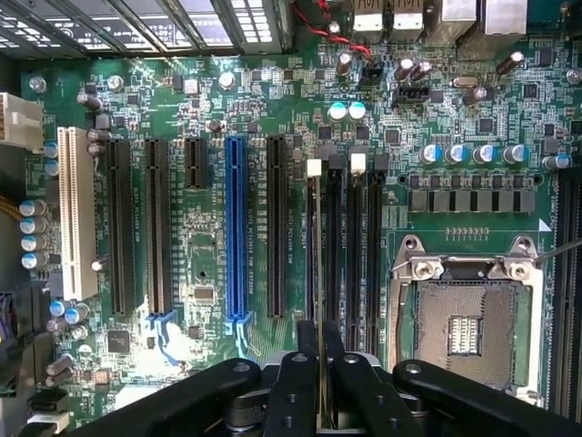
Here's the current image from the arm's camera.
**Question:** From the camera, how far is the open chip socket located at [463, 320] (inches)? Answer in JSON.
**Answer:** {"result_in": 7.1}

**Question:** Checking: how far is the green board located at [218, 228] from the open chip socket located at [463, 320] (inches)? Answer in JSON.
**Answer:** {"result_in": 5.3}

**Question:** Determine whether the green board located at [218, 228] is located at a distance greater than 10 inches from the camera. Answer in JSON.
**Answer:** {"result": false}

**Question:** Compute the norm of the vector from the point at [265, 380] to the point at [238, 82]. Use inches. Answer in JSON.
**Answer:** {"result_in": 5.6}

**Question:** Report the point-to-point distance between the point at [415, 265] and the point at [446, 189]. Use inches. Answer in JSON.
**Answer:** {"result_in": 1.6}

